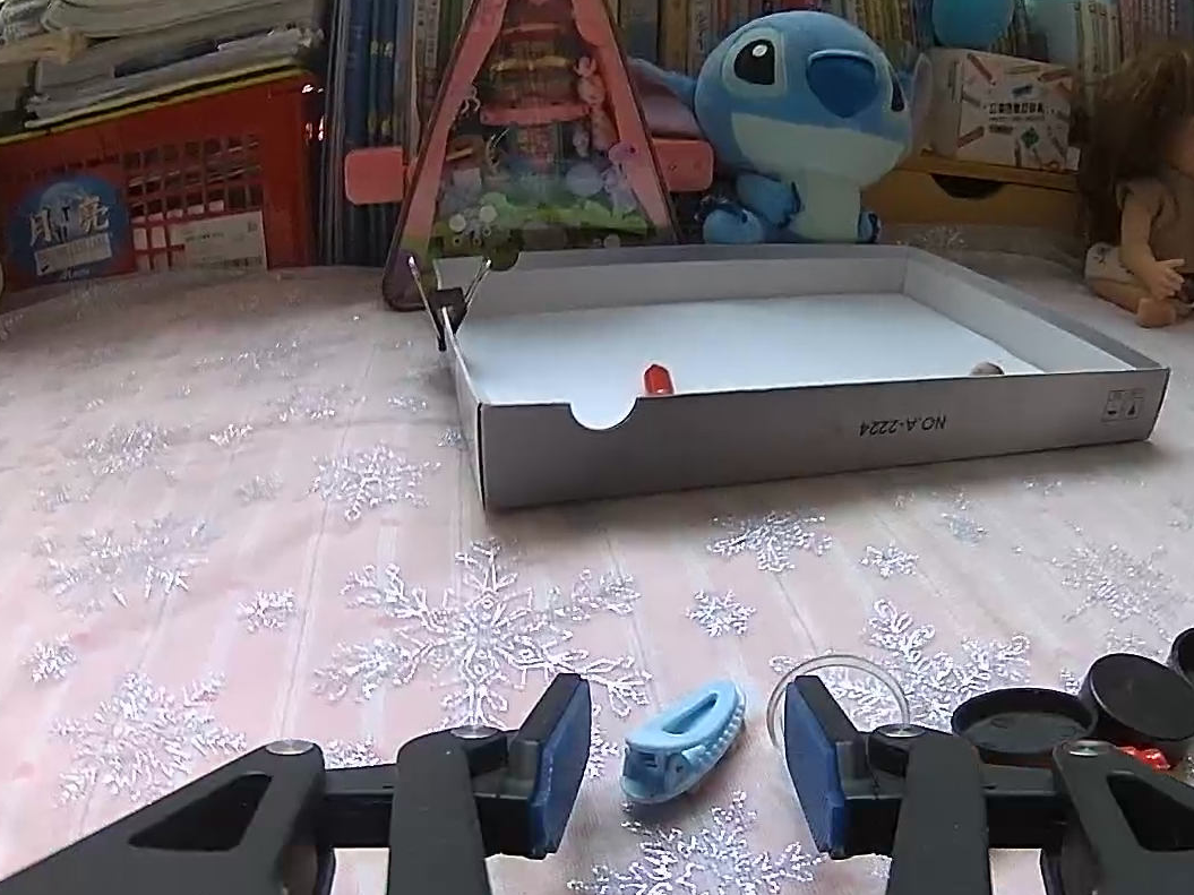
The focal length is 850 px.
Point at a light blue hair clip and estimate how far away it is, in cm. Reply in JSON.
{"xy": [685, 751], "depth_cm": 16.5}
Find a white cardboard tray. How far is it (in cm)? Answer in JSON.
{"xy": [813, 433], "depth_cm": 28.6}
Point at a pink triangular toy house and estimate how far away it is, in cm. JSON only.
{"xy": [538, 105], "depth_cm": 45.8}
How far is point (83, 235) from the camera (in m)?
0.464
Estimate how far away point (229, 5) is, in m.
0.418
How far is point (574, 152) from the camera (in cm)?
47.6
